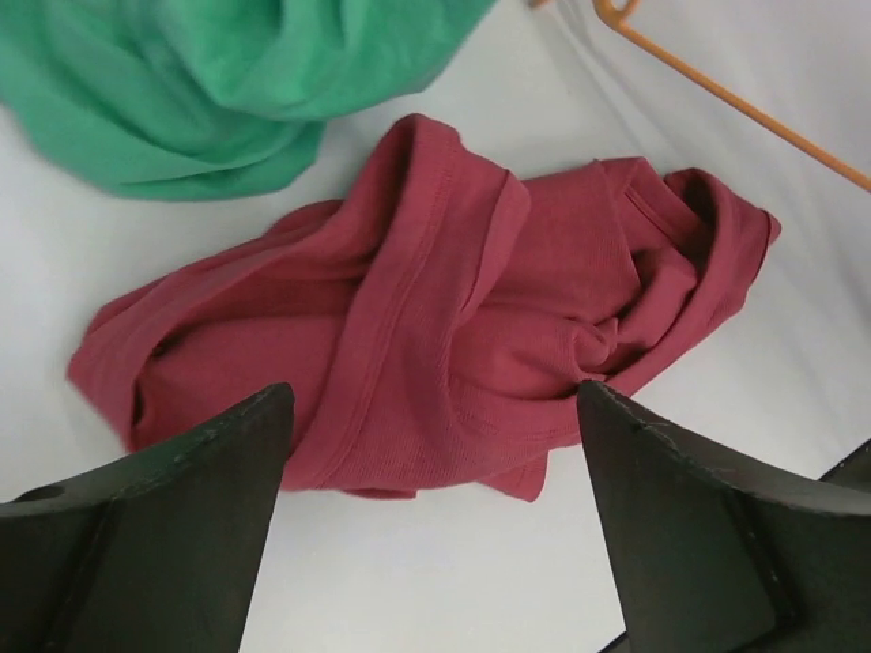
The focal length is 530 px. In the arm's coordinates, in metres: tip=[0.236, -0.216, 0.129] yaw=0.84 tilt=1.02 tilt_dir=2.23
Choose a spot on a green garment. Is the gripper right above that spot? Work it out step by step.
Green garment: at (158, 98)
Going straight down, the gripper lands at: (393, 392)
Gap right in the picture ≈ -0.093 m
Gap up in the picture ≈ 0.119 m
Picture right, in the arm's axes = (cos(yaw), sin(yaw)) = (cos(0.84), sin(0.84)) = (0.667, 0.745)
Picture up, in the arm's axes = (-sin(yaw), cos(yaw)) = (-0.745, 0.667)
Move = gap right × picture right + gap up × picture up = -0.093 × (0.667, 0.745) + 0.119 × (-0.745, 0.667) = (-0.151, 0.010) m
New position = tip + move = (0.236, -0.216) + (-0.151, 0.010) = (0.085, -0.206) m
Distance to move = √((-0.151)² + 0.010²) = 0.151 m
Lined up (within 0.02 m)? 0.151 ≥ 0.02, so no
